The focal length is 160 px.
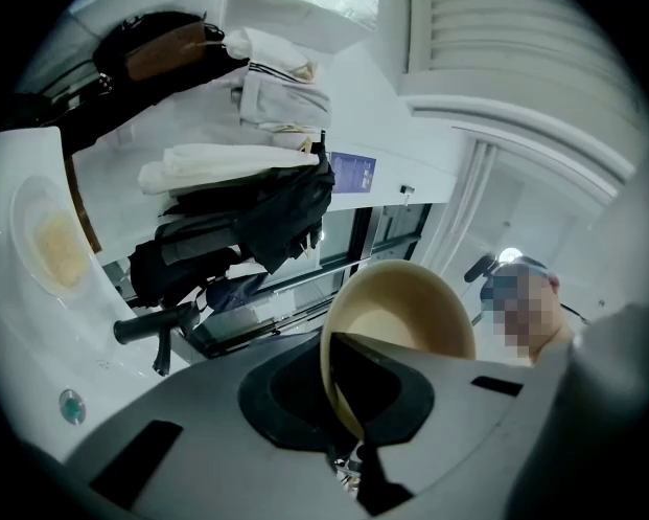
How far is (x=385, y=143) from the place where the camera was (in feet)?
3.584

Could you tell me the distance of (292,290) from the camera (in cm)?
198.6

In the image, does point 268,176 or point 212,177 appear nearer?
point 212,177

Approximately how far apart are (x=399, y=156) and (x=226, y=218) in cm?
154.2

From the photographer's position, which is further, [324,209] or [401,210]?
[401,210]

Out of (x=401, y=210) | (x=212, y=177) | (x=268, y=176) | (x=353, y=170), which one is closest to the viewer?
(x=212, y=177)

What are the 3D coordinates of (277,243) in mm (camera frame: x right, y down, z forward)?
(-201, -71, 656)

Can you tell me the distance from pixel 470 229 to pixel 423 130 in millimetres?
2605

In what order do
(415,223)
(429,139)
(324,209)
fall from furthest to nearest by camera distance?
(415,223)
(429,139)
(324,209)

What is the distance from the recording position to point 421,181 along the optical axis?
5.412ft

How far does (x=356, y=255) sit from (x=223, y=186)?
189.9 cm

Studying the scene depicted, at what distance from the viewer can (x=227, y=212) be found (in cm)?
56.2

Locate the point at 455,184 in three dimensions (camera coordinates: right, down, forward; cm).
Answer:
(248.4, -142.8, 230.1)

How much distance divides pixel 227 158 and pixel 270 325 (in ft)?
7.096

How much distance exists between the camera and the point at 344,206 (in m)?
1.250

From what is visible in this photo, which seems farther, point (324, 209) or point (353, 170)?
point (353, 170)

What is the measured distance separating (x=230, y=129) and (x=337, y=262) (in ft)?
6.098

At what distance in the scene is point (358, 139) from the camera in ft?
3.163

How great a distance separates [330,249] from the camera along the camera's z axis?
207.3cm

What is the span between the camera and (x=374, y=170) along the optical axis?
1193 mm

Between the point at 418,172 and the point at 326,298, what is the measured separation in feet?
7.228

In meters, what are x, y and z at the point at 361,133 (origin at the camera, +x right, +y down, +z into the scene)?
(0.263, -0.920, 0.943)

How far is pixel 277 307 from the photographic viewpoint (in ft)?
6.555
